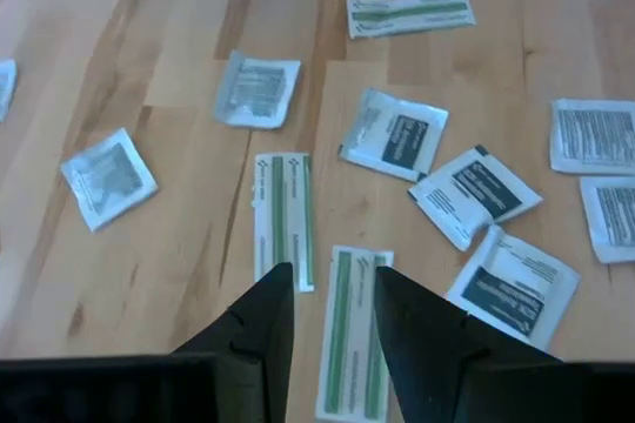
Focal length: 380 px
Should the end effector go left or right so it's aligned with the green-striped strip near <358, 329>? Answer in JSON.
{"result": "right"}
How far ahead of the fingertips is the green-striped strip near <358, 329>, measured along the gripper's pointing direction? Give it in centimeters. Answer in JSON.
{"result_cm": 7.3}
